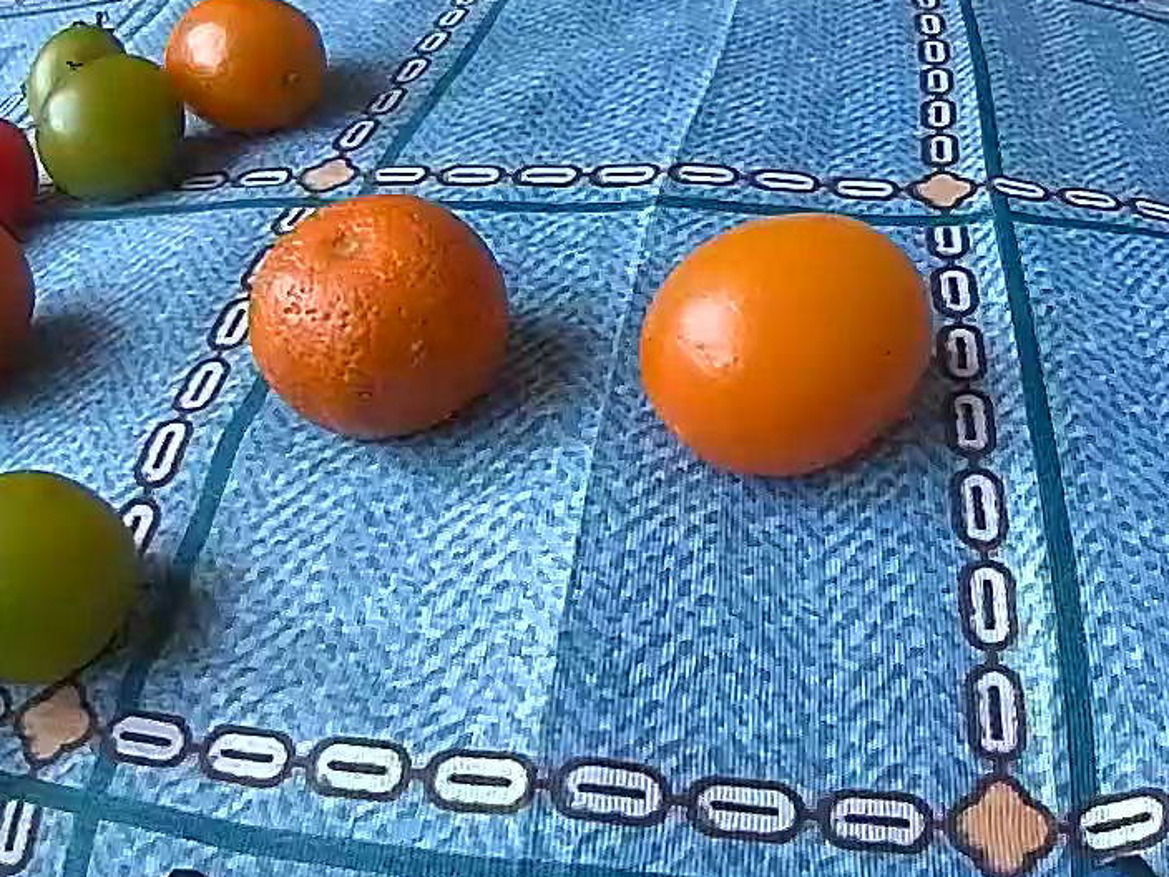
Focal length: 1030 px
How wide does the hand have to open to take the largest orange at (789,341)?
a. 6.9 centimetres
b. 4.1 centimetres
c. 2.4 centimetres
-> b
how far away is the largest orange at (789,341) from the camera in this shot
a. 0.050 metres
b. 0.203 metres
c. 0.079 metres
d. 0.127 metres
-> d
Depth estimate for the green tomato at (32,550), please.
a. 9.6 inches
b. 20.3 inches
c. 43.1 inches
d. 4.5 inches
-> d
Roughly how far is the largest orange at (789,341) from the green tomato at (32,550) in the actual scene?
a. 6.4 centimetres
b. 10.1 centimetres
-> b
